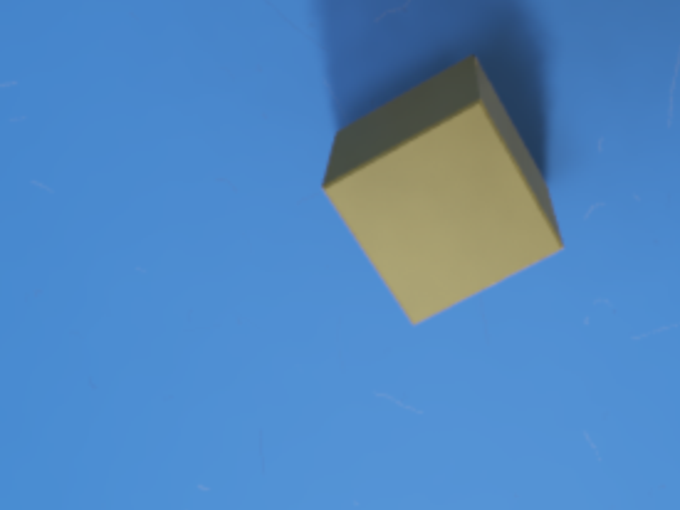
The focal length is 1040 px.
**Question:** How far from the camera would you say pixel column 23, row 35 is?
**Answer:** 30 centimeters

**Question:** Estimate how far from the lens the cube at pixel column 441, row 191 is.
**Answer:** 26 centimeters

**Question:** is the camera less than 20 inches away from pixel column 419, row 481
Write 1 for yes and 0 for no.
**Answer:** 1

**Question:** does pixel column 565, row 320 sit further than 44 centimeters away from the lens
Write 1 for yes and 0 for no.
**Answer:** 0

